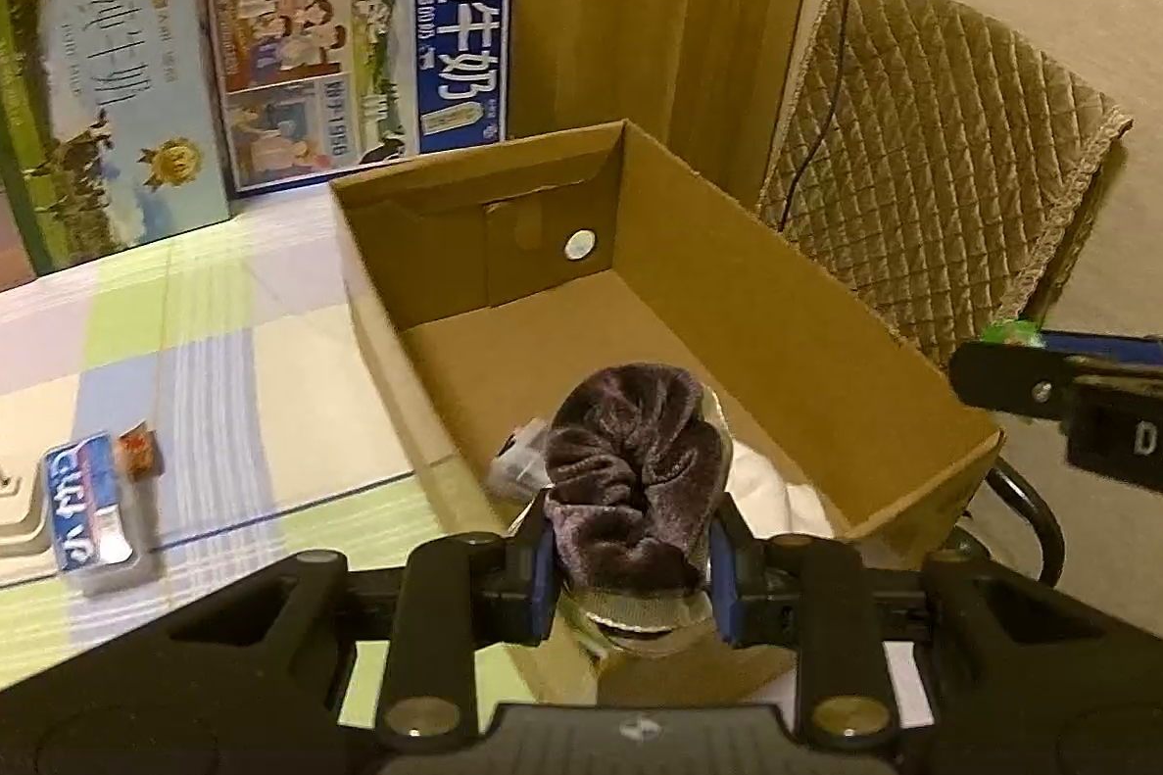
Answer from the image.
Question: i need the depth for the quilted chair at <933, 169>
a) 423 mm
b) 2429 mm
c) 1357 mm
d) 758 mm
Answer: d

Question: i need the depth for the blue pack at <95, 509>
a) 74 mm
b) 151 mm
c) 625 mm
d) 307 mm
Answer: d

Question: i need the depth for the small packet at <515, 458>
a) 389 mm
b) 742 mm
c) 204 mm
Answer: a

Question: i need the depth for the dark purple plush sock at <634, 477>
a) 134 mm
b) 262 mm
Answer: a

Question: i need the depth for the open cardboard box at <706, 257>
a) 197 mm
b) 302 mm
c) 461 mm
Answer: c

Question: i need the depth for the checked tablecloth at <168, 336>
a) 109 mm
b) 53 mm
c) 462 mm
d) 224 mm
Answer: c

